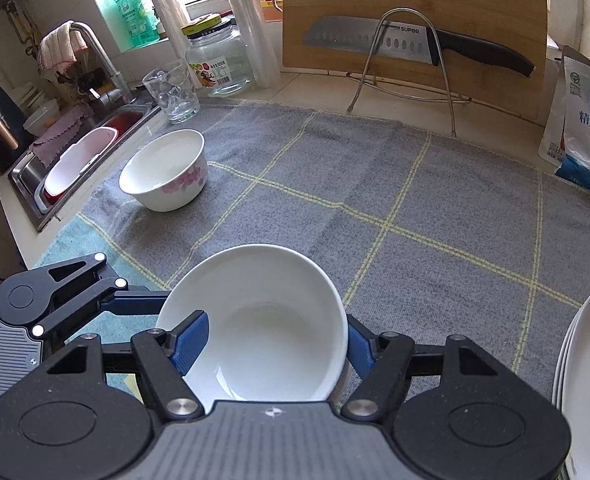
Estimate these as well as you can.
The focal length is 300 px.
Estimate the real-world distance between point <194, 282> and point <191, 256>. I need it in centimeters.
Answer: About 13.7 cm
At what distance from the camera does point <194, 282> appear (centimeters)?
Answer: About 15.4 cm
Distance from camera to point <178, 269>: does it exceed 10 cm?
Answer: Yes
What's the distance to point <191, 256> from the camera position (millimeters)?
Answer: About 282 mm
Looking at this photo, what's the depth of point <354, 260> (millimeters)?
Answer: About 247 mm
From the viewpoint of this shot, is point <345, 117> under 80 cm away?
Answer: Yes
